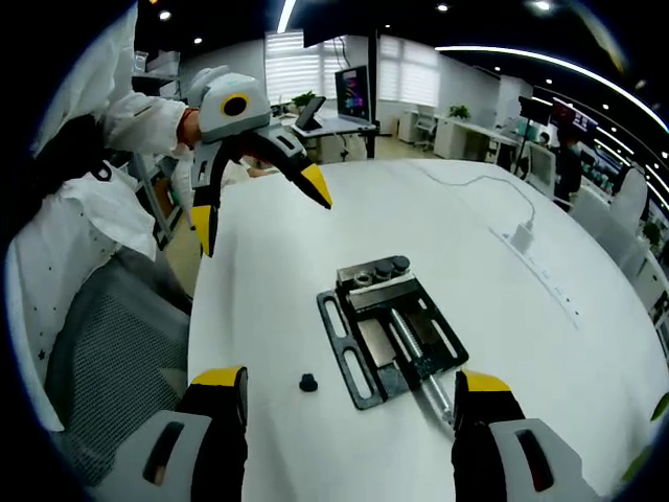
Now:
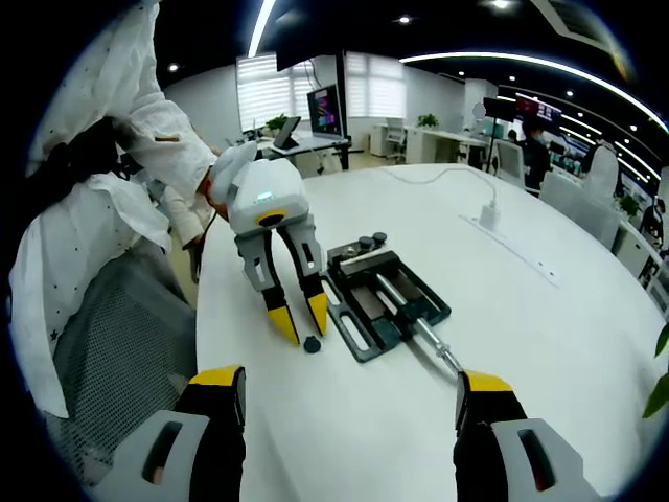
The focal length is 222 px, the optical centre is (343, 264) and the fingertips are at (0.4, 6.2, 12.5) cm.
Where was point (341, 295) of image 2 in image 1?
[347, 325]
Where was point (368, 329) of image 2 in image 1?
[373, 375]
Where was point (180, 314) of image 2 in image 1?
[174, 321]
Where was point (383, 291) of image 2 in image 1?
[396, 329]
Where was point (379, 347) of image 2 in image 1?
[382, 397]
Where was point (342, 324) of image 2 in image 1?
[344, 363]
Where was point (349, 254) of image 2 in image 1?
[362, 282]
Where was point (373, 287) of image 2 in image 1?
[386, 320]
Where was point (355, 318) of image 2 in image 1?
[360, 357]
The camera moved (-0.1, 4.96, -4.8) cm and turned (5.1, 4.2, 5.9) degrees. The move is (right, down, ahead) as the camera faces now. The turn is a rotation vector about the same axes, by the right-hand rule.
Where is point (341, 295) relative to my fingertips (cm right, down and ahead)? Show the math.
Same point in image 1: (347, 325)
Lens distortion: small
Corrected for the turn = (347, 325) rotated by (-5.1, -4.2, -5.9) degrees = (338, 347)
Parallax in y = 347 - 295 = 52 px
Pixels from centre = 347 - 264 = 83 px
Depth = (focal length * move down - pixels from centre * move ahead) / parallax = (222 * 4.96 - 83 * (-4.8)) / 52 = (1101.12 - (-398.4)) / 52 = 1499.52 / 52 = 28.8 cm
Right of the camera = (x - centre x) * depth / focal length = (341 - 343) * 28.8 / 222 = -0.3 cm
Down from the camera = (y - centre y) * depth / focal length = (295 - 264) * 28.8 / 222 = 4.0 cm
From the fingertips = (right, down, depth) - fingertips = (-0.3, 4.0, 28.8) - (0.4, 6.2, 12.5) = (-0.7, -2.2, 16.3) cm
Is that point where the fingertips would close? no
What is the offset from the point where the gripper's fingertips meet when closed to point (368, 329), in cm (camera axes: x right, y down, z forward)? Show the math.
Same point in image 1: (373, 375)
Lens distortion: too large to triangulate
Depth ~ 23.5 cm
Right of the camera ~ 2.7 cm
Down from the camera ~ 7.2 cm
From the fingertips = (right, down, depth) - fingertips = (2.7, 7.2, 23.5) - (0.4, 6.2, 12.5) = (2.3, 1.0, 11.0) cm
Is that point where the fingertips would close? no
